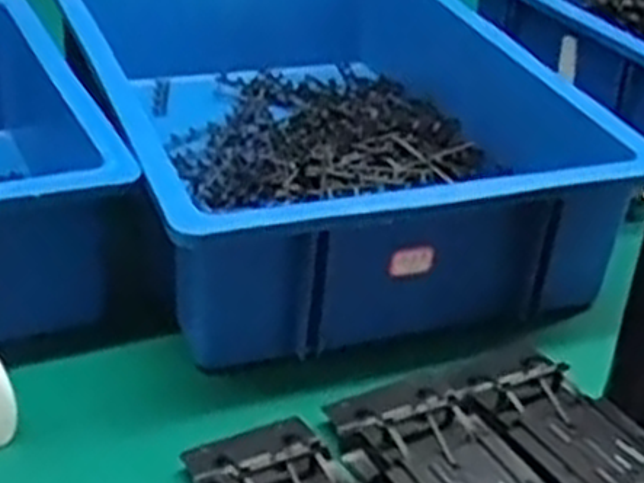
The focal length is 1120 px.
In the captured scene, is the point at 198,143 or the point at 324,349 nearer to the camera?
the point at 324,349

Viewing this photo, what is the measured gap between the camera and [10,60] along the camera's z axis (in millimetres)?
839

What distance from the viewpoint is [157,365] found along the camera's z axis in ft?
2.13

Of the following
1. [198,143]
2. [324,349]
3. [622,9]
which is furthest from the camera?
[622,9]

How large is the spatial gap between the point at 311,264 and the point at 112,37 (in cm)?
49.4

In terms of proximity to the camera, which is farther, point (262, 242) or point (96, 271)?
point (96, 271)

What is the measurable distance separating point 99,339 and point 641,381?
32.9 centimetres

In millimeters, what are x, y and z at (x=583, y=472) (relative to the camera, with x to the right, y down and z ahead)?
(135, 119, 573)

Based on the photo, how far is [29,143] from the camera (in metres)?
0.84

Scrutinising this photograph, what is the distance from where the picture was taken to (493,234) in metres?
0.65

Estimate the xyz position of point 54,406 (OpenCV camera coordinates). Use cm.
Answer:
(-14.9, 9.2, 61.6)

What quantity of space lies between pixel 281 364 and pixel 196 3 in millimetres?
468

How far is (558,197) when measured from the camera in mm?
652

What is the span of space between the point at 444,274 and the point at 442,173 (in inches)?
5.27

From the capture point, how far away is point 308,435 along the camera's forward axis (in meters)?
0.58

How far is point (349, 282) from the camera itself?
0.65 metres

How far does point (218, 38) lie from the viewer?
1.03 meters

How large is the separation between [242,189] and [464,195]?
21.0cm

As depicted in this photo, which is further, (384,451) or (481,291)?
(481,291)

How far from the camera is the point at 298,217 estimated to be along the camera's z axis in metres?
0.59

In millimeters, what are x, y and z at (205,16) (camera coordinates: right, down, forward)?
(-106, -204, 1022)

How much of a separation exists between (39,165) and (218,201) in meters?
0.14

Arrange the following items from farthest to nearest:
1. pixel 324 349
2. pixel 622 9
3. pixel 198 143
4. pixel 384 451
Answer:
1. pixel 622 9
2. pixel 198 143
3. pixel 324 349
4. pixel 384 451
